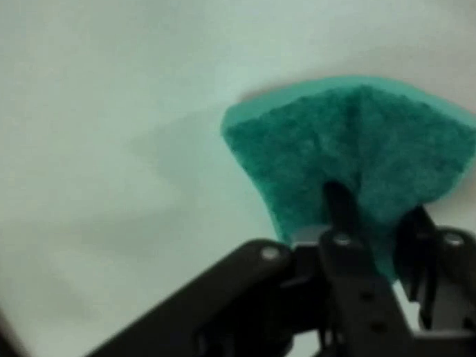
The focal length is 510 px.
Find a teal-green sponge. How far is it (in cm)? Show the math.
Location: (354, 131)
Edge pixels: (222, 122), (444, 195)
Span in pixels = √((444 − 222)² + (195 − 122)²) = 234 px
Actual span ≈ 7.5 cm
Depth = focal length × actual span ÷ span in pixels = 510 × 7.5 ÷ 234 = 16.3 cm
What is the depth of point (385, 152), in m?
0.157
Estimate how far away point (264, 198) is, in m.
0.173
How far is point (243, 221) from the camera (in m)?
0.194
